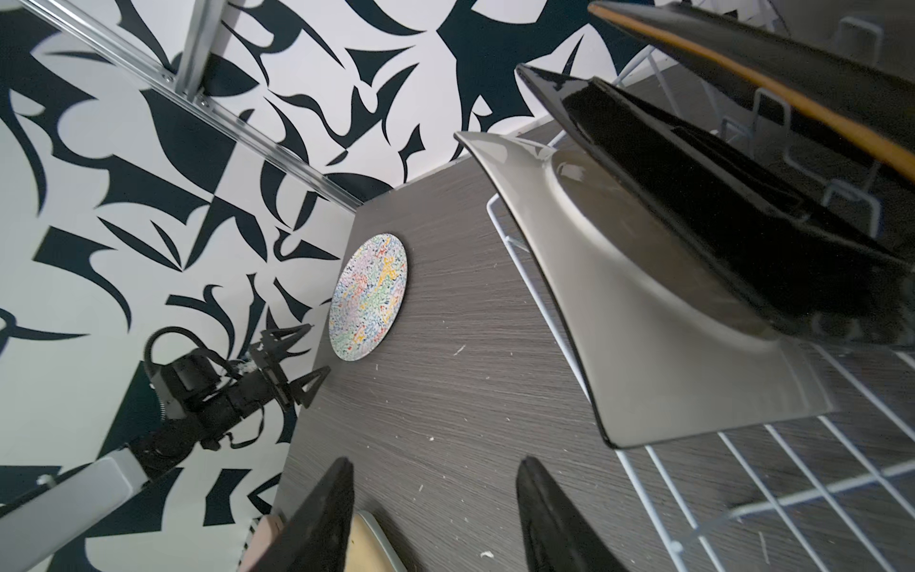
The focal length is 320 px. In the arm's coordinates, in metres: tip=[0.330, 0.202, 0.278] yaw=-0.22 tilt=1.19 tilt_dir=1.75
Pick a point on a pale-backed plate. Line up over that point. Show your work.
Pale-backed plate: pixel (644, 306)
Where the gripper would land: (662, 489)
Error right in the picture ≈ 0.057 m (measured in the arm's xy plane; from this camera angle, the point appears left of the landing spot)
Error up in the picture ≈ 0.055 m
Picture right, in the arm's axes = (cos(yaw), sin(yaw)) = (cos(-0.22), sin(-0.22)) = (0.976, -0.218)
Picture up, in the arm's axes = (-sin(yaw), cos(yaw)) = (0.218, 0.976)
Move = error right × picture right + error up × picture up = 0.057 × (0.976, -0.218) + 0.055 × (0.218, 0.976) = (0.068, 0.041) m
Target = tip + move = (0.330, 0.202) + (0.068, 0.041) = (0.398, 0.243) m
Distance to move = √(0.068² + 0.041²) = 0.079 m
Already lined up (within 0.02 m)? 0.079 ≥ 0.02, so no
